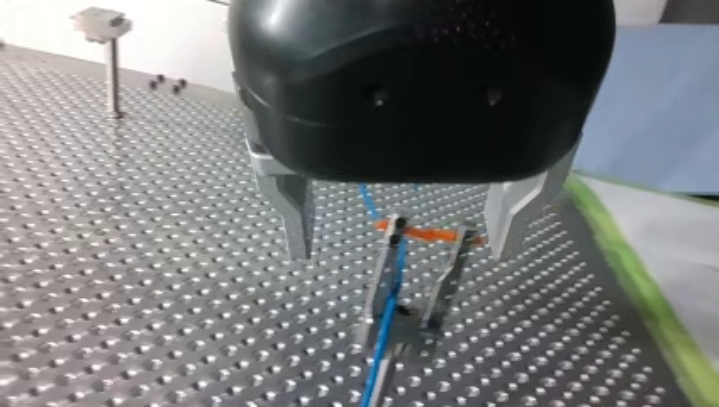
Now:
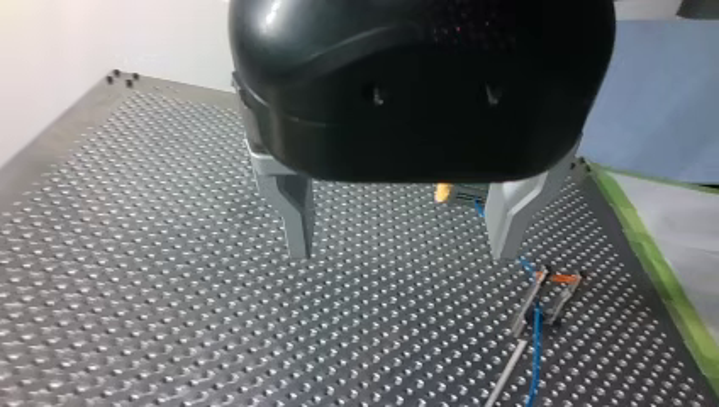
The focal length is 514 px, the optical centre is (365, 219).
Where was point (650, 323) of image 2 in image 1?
[628, 352]
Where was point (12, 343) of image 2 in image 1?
out of view
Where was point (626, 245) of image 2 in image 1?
[598, 255]
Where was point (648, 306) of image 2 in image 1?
[626, 329]
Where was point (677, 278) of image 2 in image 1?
[664, 293]
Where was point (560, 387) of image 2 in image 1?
out of view
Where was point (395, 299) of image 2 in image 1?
[252, 310]
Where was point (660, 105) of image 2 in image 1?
[639, 105]
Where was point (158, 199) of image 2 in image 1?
out of view
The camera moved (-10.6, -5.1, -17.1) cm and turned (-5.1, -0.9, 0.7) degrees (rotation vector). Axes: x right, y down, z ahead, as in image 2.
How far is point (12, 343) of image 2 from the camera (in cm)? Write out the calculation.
In image 1: out of view, so can't triangulate
Depth ≈ 41.6 cm
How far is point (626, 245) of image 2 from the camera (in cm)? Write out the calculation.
In image 1: (598, 255)
Lens distortion: small
Without the rotation = (598, 255) rotated by (5.1, 0.9, -0.7) degrees = (607, 206)
Disparity in y = 206 - 245 = -39 px
Pixels from centre = 206 - 219 = -13 px
Depth = (focal length × move down - pixels from centre × move ahead) / disparity = (514 × (-5.1) - (-13) × (-17.1)) / (-39) = (-2621.4 - 222.3) / (-39) = -2843.7 / (-39) = 72.9 cm
